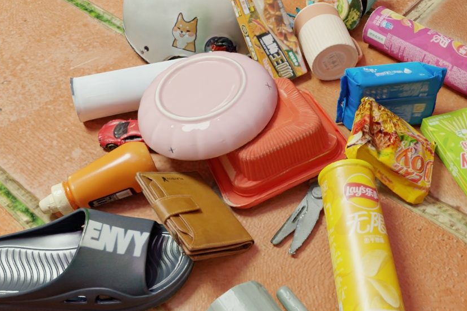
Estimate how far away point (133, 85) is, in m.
0.742
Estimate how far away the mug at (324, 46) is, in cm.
85.3
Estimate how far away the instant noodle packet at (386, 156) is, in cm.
68.7
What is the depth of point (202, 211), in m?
0.599
